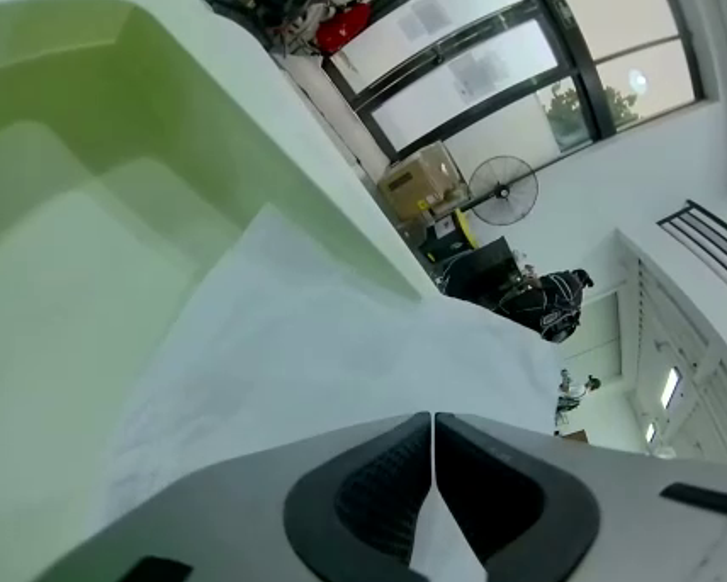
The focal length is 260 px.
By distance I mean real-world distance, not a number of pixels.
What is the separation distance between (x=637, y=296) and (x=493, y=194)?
317.4 cm

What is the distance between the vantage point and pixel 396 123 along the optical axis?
264.8 cm

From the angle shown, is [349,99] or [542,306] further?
[349,99]

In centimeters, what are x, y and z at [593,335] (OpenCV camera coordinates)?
(416.6, 84.4, 348.3)

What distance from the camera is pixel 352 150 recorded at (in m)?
2.228

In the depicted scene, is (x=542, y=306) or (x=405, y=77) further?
(x=405, y=77)

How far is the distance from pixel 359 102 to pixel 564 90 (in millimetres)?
2356

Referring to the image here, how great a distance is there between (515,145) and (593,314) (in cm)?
316.8

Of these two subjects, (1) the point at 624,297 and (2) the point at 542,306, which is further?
(1) the point at 624,297

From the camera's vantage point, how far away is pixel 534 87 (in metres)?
1.950

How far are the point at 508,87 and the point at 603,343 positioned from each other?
15.702ft

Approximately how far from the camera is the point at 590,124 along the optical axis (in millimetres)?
1937

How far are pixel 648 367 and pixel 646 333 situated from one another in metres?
0.833

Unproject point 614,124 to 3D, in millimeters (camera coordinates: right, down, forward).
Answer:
(2805, -2045, 1779)

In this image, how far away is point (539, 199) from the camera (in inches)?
99.61

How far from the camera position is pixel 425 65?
2168mm

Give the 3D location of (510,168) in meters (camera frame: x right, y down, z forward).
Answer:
(1.503, -1.332, 2.270)

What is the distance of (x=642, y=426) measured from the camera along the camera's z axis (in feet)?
9.877

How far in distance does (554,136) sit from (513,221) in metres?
1.206

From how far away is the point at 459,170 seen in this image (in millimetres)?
2798

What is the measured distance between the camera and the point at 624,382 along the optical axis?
3808mm
